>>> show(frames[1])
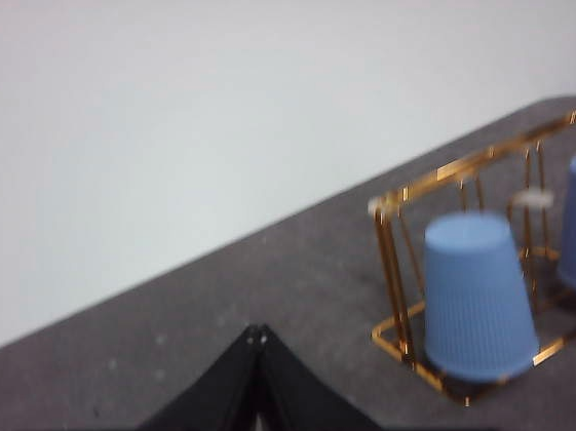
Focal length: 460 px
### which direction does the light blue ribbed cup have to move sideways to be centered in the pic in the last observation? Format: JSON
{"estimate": "left"}

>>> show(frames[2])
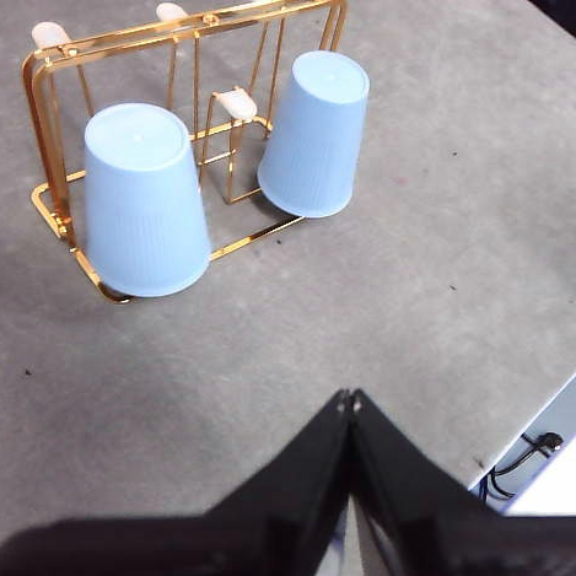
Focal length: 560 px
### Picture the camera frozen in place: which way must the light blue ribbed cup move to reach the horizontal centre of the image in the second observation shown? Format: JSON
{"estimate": "right"}

